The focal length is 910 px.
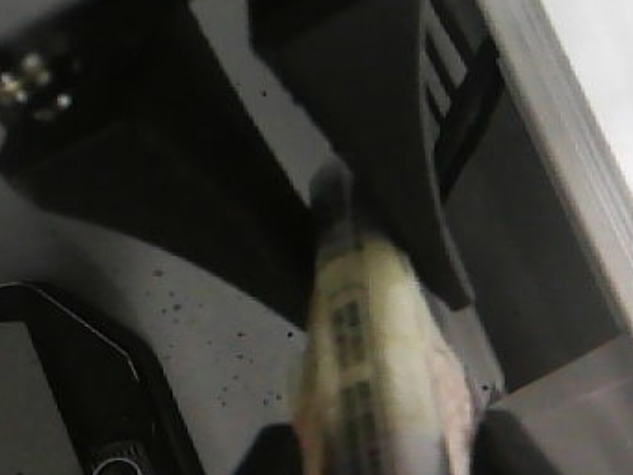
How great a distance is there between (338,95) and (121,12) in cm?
2.9

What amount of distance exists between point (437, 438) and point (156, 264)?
3.500ft

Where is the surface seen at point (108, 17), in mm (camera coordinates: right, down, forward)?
(-26, -28, 117)

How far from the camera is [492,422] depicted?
10.9cm

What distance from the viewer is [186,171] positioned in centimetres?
12.4

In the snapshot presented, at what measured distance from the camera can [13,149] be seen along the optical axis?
0.12m

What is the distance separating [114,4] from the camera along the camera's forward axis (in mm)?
116

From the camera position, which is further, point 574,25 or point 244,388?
point 244,388

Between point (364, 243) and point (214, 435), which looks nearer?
point (364, 243)

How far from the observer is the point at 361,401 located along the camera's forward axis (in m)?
0.11

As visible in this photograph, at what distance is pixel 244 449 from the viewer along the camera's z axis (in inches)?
42.79

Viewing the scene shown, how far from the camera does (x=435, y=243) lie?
14.4 cm

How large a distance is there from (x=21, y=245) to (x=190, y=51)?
107.1 centimetres

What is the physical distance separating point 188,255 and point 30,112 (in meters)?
0.03

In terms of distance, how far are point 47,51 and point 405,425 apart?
0.06 metres

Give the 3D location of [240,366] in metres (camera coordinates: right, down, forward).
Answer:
(-0.092, 0.157, 1.116)

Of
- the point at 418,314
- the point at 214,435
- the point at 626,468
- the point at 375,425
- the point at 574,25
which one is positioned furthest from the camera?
the point at 214,435

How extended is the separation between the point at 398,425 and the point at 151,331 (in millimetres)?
1046

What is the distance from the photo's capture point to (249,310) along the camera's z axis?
1136 mm

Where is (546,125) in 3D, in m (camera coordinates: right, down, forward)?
(0.078, -0.038, 0.304)

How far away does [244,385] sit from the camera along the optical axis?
1.11 meters

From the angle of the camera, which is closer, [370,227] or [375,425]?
[375,425]

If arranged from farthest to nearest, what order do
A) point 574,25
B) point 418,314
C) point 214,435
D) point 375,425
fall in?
point 214,435
point 574,25
point 418,314
point 375,425
